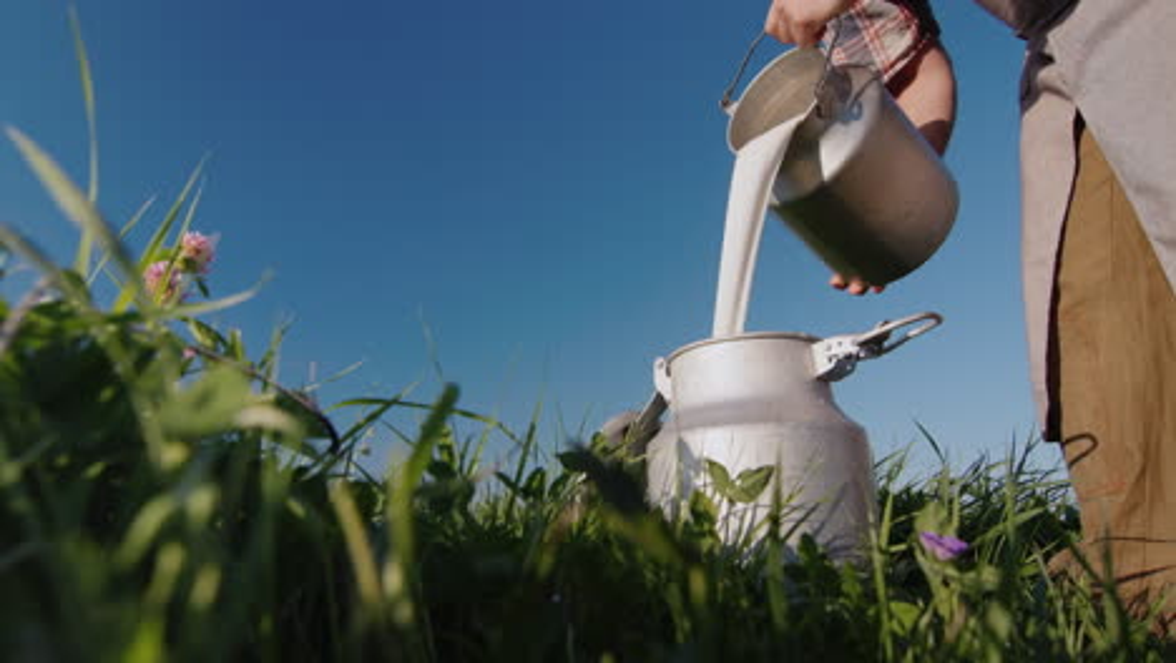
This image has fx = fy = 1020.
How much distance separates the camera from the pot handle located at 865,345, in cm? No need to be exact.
I'd say 119 centimetres.
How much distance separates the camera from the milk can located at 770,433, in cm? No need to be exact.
I'd say 111 centimetres.
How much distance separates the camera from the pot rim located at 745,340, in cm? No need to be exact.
I'd say 118 centimetres.
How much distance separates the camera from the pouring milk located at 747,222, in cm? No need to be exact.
I'd say 135 centimetres.
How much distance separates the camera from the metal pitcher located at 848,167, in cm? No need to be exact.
I'd say 135 centimetres.
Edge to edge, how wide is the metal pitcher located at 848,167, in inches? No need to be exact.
9 inches wide.
